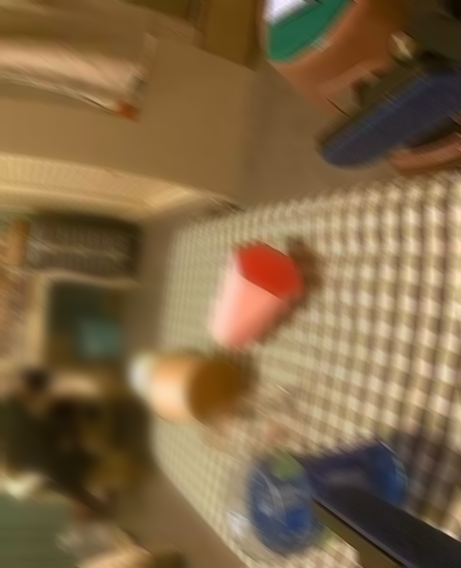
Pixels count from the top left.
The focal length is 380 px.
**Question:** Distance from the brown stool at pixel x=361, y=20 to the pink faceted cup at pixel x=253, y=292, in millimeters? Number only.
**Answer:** 388

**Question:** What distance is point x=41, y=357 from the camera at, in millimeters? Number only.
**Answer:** 2180

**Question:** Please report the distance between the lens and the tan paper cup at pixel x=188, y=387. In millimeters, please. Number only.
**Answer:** 382

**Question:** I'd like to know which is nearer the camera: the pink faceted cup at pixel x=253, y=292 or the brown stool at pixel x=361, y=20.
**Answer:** pink faceted cup

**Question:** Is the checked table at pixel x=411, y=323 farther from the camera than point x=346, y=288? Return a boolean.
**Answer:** False

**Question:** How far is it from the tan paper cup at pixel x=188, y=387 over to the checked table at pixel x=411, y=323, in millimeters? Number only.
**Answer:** 233

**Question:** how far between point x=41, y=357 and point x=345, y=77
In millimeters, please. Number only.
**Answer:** 2304

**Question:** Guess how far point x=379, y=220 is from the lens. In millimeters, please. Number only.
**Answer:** 277

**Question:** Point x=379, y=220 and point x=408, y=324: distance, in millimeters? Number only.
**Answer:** 83

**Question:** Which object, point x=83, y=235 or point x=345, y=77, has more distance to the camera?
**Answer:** point x=83, y=235

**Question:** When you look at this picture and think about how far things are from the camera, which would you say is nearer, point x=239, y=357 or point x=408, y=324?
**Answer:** point x=408, y=324

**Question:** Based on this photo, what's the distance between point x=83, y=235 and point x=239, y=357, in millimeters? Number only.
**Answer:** 2130

